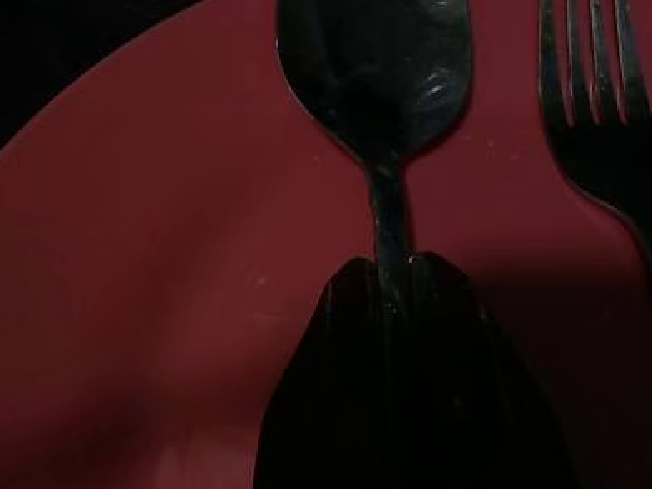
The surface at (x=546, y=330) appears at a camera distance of 109 millimetres.
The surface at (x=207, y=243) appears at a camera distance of 113 millimetres.
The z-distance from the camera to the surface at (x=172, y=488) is 100 millimetres.
